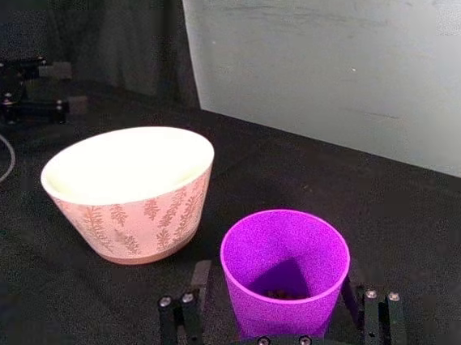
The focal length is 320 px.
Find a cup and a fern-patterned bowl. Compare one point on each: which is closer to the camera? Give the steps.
Cup: pixel (289, 253), depth ≈ 16.3 cm
Fern-patterned bowl: pixel (129, 186), depth ≈ 32.5 cm
Comparison: 16.3 < 32.5
Answer: cup
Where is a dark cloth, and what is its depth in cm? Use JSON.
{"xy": [428, 233], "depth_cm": 30.3}
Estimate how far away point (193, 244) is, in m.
0.294
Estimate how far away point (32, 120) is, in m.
0.322
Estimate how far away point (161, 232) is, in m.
0.241
